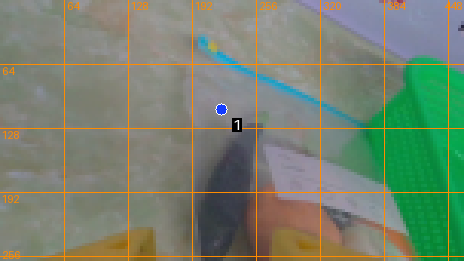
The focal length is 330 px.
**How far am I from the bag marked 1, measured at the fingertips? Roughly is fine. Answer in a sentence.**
Distance from the claw tips to the bag marked 1 is estimated at 25 cm.

